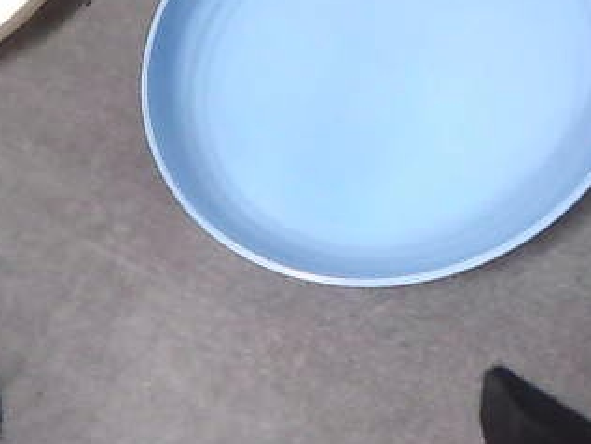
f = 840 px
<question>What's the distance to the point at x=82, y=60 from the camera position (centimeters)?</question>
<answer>40.0 cm</answer>
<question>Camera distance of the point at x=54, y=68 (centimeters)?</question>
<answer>40.3 cm</answer>
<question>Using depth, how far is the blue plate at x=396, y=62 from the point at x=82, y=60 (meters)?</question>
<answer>0.152 m</answer>
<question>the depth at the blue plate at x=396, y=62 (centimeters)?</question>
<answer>35.9 cm</answer>
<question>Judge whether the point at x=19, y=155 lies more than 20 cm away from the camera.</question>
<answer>Yes</answer>
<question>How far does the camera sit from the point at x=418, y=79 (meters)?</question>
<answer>0.354 m</answer>
